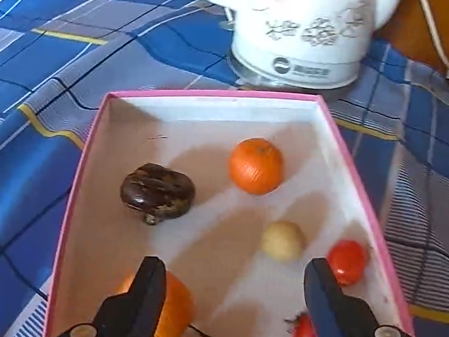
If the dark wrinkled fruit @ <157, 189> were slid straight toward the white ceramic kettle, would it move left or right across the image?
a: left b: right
b
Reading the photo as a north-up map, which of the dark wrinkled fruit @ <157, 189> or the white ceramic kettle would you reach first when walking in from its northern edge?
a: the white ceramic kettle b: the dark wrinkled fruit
a
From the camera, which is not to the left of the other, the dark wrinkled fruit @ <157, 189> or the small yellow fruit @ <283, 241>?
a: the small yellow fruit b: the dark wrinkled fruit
a
